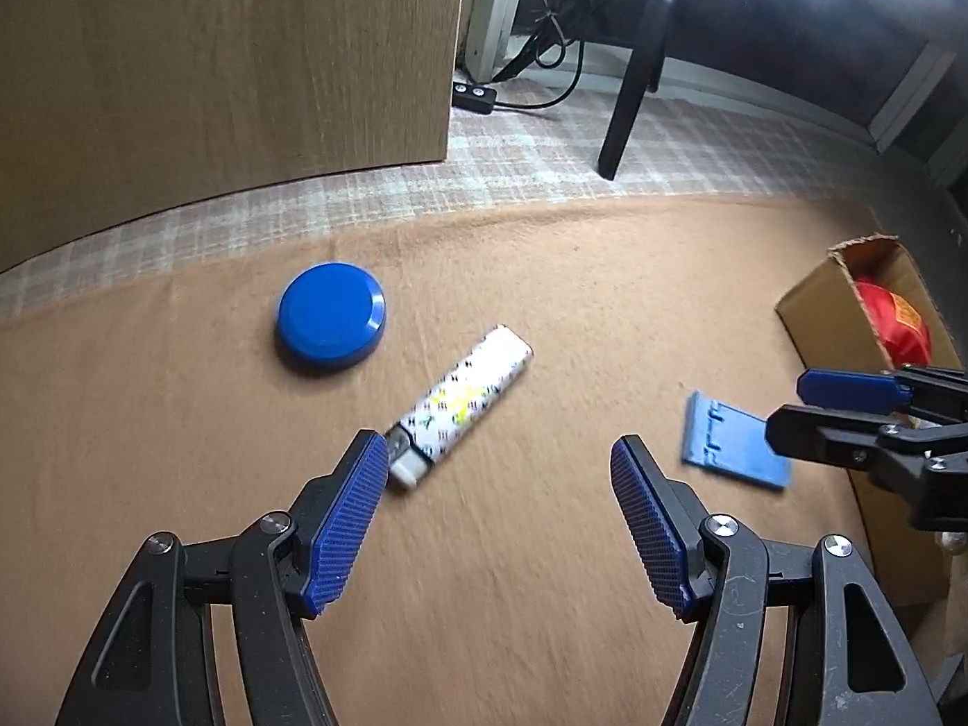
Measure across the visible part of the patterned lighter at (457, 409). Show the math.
Real size ≈ 2.2 cm
Endpoints: (434, 387), (472, 424)
Size in pixels = √((472 − 434)² + (424 − 387)²) = 53 px
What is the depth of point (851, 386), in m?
0.15
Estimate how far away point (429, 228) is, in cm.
21.9
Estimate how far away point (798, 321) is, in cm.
23.4
